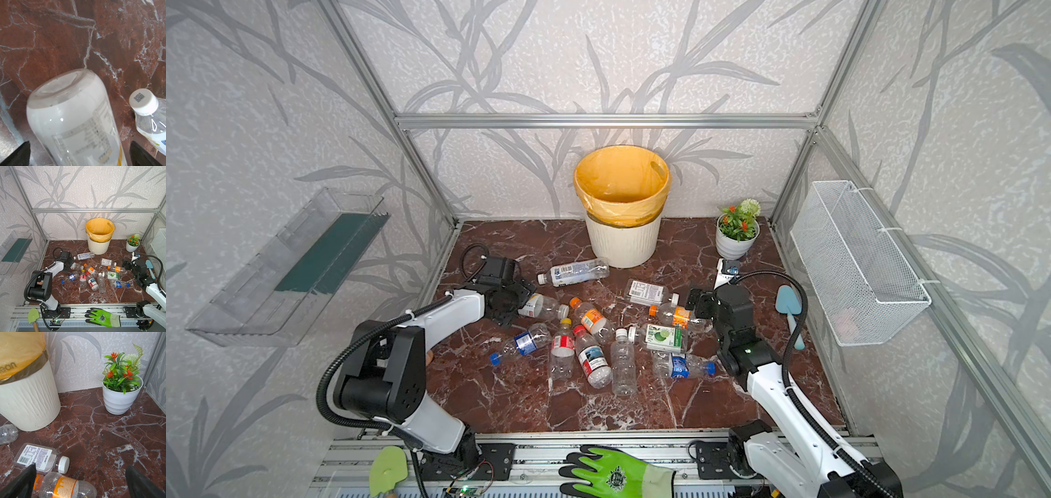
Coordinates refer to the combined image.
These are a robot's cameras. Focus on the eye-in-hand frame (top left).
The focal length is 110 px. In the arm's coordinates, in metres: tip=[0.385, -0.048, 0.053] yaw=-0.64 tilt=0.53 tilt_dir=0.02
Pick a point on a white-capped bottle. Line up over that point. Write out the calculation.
White-capped bottle: pixel (165, 132)
Where the gripper would land: (63, 125)
Gap right in the picture: about 0.115 m
Gap up in the picture: about -0.007 m
Picture right, in the arm's axes = (cos(yaw), sin(yaw)) = (cos(-0.64), sin(-0.64)) = (0.802, -0.597)
Picture up, in the arm's axes = (-sin(yaw), cos(yaw)) = (0.597, 0.802)
Move = gap right * picture right + gap up * picture up = 0.115 * (0.802, -0.597) + (-0.007) * (0.597, 0.802) = (0.088, -0.074) m
Target = tip + move = (0.385, -0.048) + (0.088, -0.074) = (0.473, -0.122) m
Distance to move = sqrt(0.088^2 + (-0.074)^2) = 0.115 m
Lined up before moving (within 0.02 m)? 0.115 >= 0.02, so no
